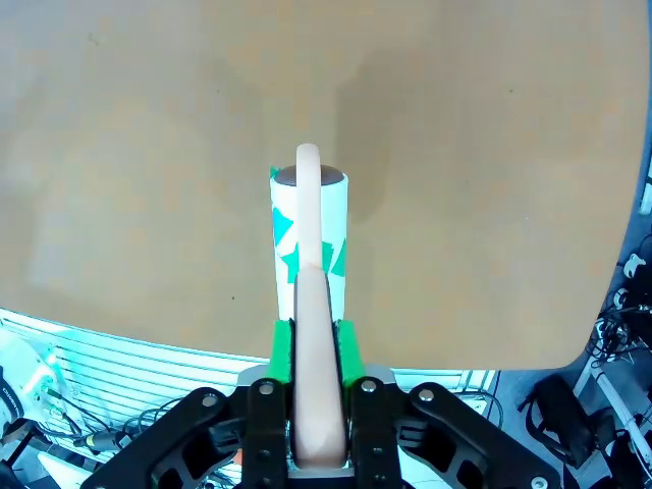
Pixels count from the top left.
- the roller @ [282, 234] or the table @ [489, 153] farther away: The table.
- sensor-to-surface at [152, 420] distance: 62 centimeters.
- the surface at [227, 280] camera depth: 39 centimeters.
- point-to-point distance the roller @ [282, 234]–the table @ [489, 153]: 24 centimeters.
